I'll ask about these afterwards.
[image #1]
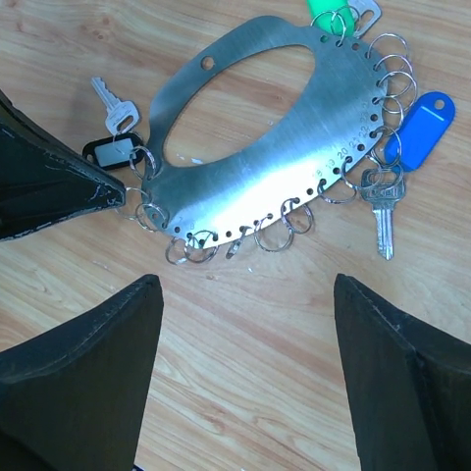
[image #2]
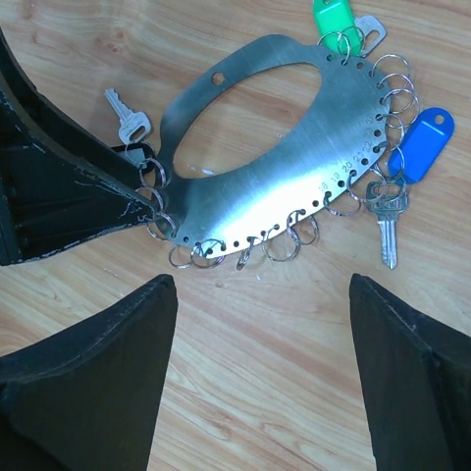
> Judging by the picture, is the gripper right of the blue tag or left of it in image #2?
left
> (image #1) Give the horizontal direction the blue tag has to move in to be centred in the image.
left
